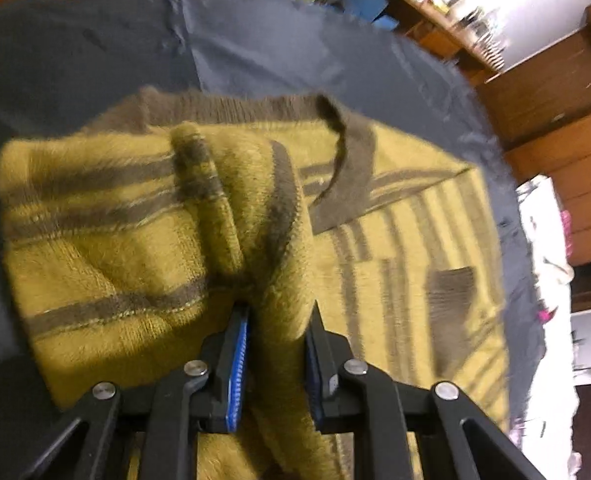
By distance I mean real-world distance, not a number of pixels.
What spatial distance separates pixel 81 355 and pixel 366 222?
0.631 ft

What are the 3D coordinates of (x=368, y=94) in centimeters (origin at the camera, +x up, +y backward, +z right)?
(15.5, -29.3, 8.0)

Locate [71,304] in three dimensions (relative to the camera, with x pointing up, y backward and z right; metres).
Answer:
(-0.026, -0.092, -0.085)

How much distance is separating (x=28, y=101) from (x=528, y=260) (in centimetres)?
73.3

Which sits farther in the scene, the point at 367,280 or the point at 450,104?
the point at 450,104

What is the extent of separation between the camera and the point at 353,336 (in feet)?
0.594

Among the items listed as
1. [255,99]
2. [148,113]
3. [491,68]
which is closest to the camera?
[148,113]

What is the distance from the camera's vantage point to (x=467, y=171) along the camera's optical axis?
1.048 ft

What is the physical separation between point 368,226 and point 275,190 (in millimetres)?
126

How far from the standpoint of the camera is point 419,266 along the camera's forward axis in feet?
0.764

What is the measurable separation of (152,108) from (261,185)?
10.2 centimetres

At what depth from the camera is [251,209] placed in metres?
0.102

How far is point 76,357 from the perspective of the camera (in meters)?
0.089

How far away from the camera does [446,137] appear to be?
38.1 cm

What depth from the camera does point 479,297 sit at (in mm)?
285

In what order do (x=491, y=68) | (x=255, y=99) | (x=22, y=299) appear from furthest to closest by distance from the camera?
1. (x=491, y=68)
2. (x=255, y=99)
3. (x=22, y=299)

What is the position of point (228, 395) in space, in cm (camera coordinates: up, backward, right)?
(-3.8, -6.6, -1.6)

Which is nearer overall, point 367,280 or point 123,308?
point 123,308

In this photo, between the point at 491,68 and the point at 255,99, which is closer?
the point at 255,99

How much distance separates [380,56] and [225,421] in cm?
41.7

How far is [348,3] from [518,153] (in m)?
2.704

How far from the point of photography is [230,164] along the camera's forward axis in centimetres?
10.3

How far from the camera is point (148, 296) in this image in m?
0.102
